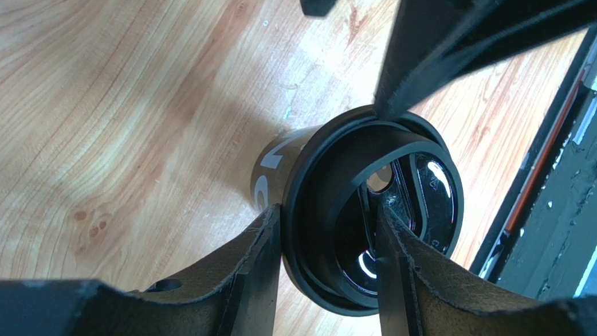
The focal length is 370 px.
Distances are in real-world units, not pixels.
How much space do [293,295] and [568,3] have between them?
0.22 m

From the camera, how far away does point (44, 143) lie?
7.58 inches

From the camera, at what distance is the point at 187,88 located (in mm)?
212

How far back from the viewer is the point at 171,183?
0.22m

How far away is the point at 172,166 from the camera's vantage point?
8.46 inches

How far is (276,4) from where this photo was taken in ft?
0.73

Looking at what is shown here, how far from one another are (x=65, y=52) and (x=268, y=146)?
0.358ft

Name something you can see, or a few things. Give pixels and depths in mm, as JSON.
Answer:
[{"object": "lid", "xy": [420, 196], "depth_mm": 144}]

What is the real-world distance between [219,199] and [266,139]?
0.05 meters

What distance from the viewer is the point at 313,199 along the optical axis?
0.14 m

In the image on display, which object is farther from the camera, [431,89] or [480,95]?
[480,95]

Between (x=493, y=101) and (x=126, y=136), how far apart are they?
0.895 feet

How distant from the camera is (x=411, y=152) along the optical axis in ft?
0.44

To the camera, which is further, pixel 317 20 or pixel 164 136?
pixel 317 20

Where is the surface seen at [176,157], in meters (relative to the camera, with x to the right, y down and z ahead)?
(-0.068, -0.006, 0.215)

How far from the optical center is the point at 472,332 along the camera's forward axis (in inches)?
1.82

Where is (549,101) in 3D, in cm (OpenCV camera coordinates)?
(23.1, -6.1, 32.3)

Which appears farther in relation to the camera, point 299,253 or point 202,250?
point 202,250
